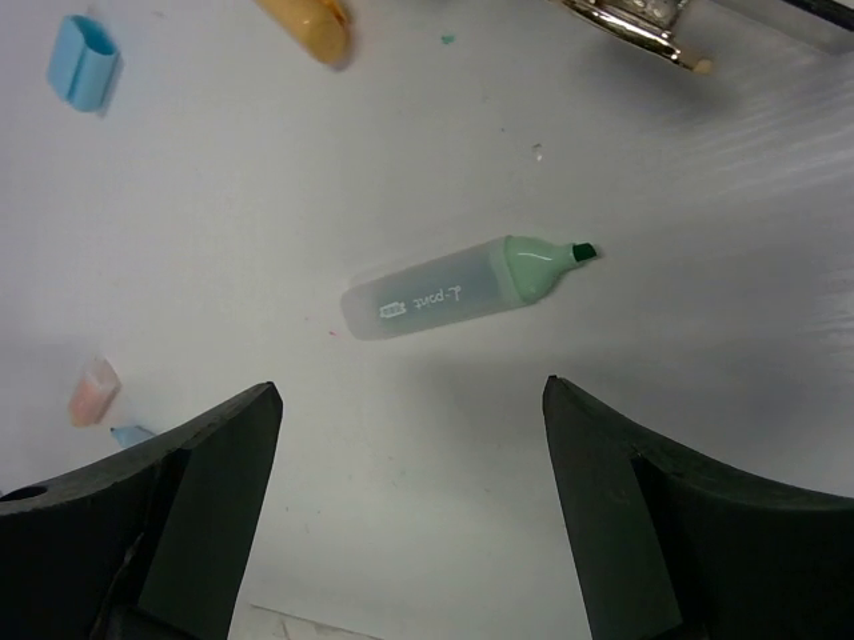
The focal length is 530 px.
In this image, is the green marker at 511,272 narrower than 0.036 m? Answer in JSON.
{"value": true}

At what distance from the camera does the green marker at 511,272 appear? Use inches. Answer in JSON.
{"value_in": 6.9}

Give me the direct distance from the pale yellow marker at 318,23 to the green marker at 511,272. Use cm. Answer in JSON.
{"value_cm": 9.9}

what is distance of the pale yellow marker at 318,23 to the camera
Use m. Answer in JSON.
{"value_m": 0.162}

